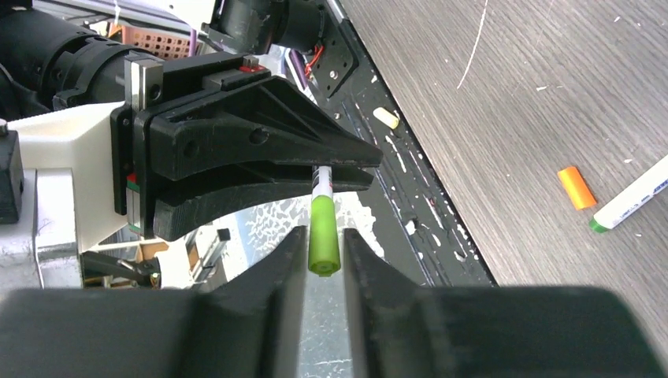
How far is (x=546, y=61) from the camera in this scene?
0.847 ft

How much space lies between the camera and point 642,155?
218 millimetres

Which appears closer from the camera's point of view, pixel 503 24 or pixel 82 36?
pixel 82 36

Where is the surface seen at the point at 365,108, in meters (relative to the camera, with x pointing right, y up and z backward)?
(0.043, 0.103, -0.413)

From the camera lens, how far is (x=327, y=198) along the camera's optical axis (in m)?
0.152

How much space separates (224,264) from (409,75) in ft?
2.006

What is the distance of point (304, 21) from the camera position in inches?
17.07

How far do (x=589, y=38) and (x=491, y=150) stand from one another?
0.102 metres

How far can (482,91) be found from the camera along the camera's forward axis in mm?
298

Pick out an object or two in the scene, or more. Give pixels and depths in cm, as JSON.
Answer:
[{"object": "orange cap", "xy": [577, 188], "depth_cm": 23.9}, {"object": "green-tipped pen", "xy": [634, 199], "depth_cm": 21.6}, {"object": "green cap", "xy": [323, 237], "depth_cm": 13.1}, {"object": "cream cap", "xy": [386, 118], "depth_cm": 37.6}]

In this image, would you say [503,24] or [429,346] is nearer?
[429,346]

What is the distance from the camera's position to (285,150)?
162 mm

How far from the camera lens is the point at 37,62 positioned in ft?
0.514

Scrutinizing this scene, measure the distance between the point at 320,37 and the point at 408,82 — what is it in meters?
0.162

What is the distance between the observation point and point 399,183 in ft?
1.231

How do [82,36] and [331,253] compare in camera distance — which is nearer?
[331,253]

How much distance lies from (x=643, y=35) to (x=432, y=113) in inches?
6.26

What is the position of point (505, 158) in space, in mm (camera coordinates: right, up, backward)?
(148, 29, -286)
